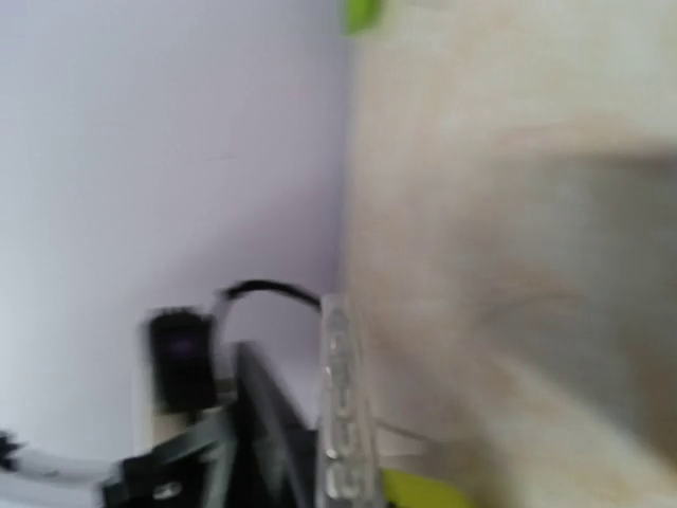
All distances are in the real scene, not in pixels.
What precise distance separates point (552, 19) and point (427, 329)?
211mm

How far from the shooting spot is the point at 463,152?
0.297 meters

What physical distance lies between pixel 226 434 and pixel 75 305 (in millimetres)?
594

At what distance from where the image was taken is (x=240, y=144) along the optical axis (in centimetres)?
67.3

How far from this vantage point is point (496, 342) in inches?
9.91

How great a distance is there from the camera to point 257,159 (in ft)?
2.228

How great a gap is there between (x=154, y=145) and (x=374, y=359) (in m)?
0.392

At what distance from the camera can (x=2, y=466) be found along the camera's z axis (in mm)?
431

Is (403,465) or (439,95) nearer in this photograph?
(439,95)

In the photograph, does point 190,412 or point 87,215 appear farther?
point 87,215

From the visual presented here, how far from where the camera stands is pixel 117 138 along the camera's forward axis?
65.1 centimetres

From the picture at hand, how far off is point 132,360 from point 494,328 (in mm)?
573

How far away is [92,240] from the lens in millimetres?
666

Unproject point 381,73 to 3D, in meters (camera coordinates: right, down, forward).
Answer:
(0.046, -0.171, 0.496)

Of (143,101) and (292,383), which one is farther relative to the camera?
(292,383)

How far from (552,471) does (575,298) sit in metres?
0.069

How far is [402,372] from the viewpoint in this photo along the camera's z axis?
40.4 cm

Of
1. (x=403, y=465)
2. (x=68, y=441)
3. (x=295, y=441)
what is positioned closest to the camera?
(x=295, y=441)

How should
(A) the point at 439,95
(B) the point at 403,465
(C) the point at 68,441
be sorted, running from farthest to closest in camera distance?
(C) the point at 68,441
(B) the point at 403,465
(A) the point at 439,95

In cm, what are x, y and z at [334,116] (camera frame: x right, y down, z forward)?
(0.2, -17.7, 68.4)

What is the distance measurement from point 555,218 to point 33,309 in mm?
681

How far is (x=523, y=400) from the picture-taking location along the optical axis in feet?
0.731

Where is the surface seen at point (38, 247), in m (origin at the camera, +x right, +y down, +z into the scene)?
(-0.387, -0.010, 0.656)
